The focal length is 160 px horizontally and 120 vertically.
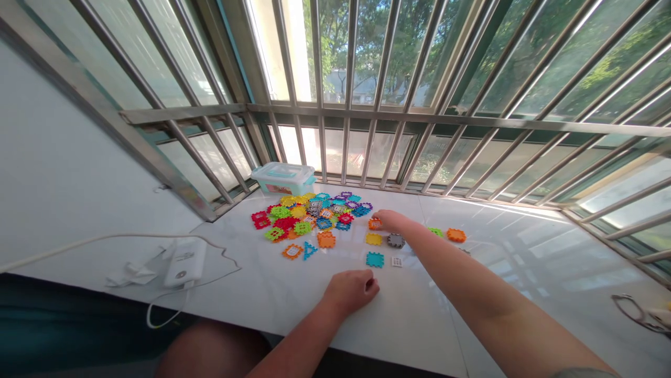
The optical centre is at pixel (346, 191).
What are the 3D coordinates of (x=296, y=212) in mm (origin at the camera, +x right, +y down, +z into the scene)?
(-195, 107, 636)

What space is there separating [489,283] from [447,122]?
57.4 cm

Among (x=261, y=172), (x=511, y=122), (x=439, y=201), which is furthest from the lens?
(x=439, y=201)

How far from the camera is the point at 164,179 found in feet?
1.47

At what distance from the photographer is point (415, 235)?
0.39 metres

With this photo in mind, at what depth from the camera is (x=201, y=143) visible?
1300 millimetres

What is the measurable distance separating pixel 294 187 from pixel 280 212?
0.15 meters

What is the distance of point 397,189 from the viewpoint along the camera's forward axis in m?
0.81

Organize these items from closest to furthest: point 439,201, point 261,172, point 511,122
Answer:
point 511,122 < point 261,172 < point 439,201

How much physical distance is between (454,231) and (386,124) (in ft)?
1.90

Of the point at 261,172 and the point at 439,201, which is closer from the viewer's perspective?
the point at 261,172

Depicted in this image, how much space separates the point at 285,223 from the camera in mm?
589

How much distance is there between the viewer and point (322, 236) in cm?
54.8

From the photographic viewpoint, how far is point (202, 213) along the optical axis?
1.877ft

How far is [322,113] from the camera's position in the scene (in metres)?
0.58

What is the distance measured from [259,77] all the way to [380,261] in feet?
2.85

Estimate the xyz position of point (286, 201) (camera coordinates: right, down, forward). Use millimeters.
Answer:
(-254, 55, 691)

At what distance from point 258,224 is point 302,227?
16.6 centimetres

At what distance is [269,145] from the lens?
821mm

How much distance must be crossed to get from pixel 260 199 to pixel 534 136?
59.73 inches

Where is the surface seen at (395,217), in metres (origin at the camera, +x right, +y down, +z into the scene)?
(0.139, 0.095, 0.456)

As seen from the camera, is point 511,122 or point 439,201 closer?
point 511,122
